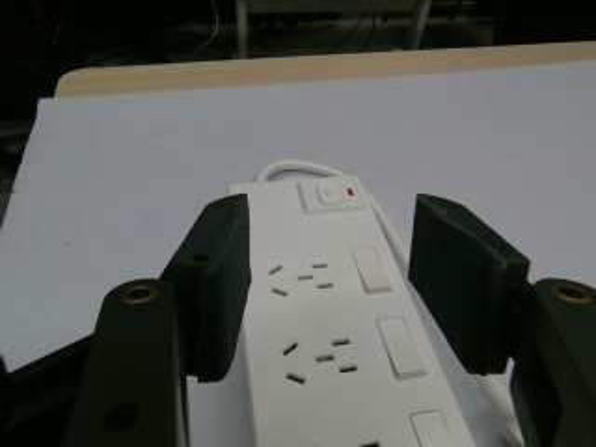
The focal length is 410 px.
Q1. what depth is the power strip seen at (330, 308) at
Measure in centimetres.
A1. 19.6 cm

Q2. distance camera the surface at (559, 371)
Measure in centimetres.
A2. 6.0 cm

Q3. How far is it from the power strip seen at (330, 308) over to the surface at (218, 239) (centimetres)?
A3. 12.1 cm

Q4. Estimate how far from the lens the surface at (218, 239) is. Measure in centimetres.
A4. 8.6 cm

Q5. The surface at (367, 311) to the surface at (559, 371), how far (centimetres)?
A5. 13.8 cm

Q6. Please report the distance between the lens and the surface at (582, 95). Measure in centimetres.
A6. 41.4 cm

